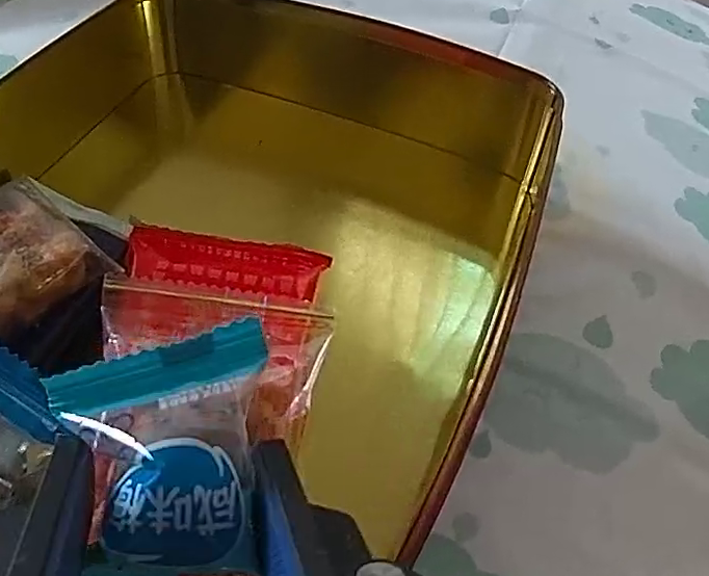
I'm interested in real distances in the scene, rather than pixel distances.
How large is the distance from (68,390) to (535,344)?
0.481 feet

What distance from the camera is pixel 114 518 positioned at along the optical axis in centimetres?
9.4

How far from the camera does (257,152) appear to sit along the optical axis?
9.73 inches

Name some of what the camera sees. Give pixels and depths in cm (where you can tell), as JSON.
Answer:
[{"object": "gold tin", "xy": [528, 212]}, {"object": "tablecloth", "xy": [700, 212], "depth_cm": 25.7}, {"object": "blue-sealed packet", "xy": [169, 482], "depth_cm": 9.6}]

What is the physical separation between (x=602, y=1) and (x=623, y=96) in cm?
12.8

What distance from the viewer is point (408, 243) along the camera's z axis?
0.226 meters

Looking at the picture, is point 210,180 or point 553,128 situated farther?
point 210,180

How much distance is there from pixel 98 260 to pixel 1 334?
35mm

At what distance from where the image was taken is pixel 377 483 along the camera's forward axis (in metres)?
0.168

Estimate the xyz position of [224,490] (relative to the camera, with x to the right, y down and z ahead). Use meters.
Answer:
(-0.020, 0.033, 0.099)

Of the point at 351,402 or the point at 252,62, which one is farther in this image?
the point at 252,62

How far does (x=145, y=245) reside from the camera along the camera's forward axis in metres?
0.182

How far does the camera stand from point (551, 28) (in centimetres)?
34.6

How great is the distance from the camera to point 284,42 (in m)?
0.240

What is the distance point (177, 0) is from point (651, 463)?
0.805ft

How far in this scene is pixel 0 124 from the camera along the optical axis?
0.626ft

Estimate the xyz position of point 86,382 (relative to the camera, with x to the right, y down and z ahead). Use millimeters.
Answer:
(-48, 18, 109)

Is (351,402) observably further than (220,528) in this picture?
Yes
